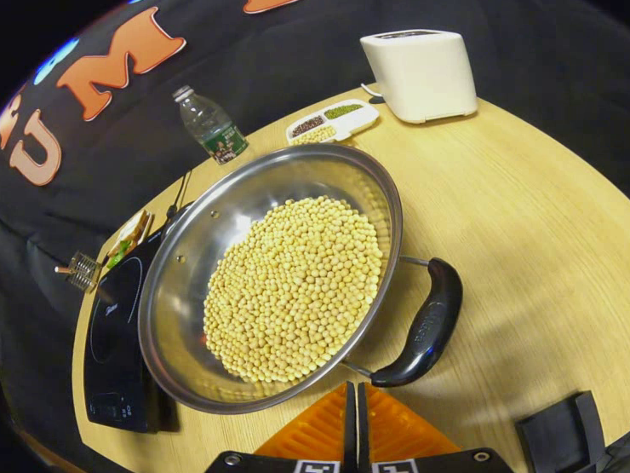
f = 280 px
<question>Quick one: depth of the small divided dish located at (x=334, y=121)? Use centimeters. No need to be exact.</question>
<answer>44 centimetres</answer>
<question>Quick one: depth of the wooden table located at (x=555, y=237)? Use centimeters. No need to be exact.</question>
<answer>16 centimetres</answer>
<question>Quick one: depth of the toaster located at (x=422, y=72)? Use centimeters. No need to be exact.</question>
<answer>27 centimetres</answer>
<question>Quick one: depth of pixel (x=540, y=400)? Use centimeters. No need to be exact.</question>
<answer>9 centimetres</answer>
